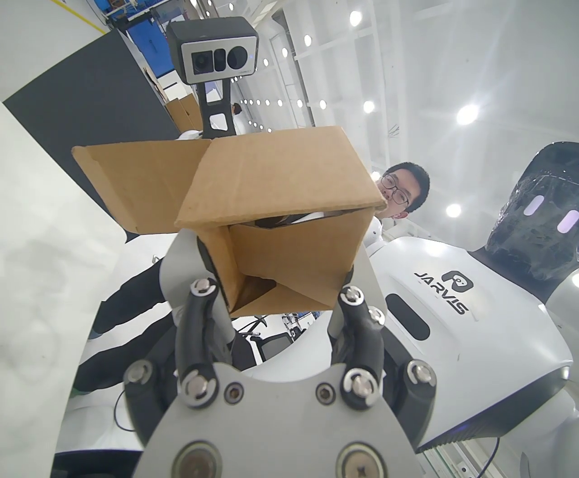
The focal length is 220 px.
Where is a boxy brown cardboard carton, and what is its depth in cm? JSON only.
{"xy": [211, 188], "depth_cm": 9.0}
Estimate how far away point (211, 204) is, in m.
0.083
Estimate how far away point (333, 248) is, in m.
0.099
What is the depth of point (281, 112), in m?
6.179
